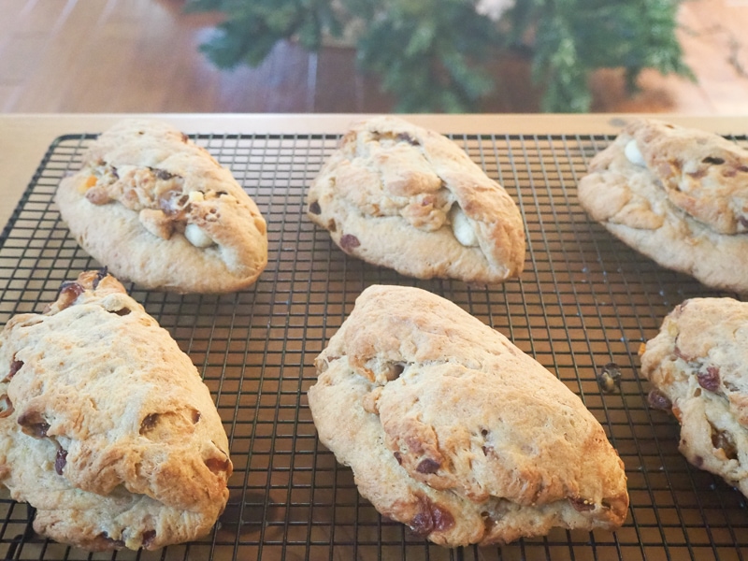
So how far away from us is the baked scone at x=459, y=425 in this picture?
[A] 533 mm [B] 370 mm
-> B
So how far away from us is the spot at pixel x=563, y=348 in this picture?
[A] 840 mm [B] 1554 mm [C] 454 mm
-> C
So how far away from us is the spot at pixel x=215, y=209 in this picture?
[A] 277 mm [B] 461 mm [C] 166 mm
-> B
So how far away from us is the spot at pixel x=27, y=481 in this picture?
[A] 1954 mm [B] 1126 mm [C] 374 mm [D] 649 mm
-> C
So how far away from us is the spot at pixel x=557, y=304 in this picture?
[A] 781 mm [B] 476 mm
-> B
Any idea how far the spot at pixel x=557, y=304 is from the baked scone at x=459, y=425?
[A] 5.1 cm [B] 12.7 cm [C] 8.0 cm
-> B
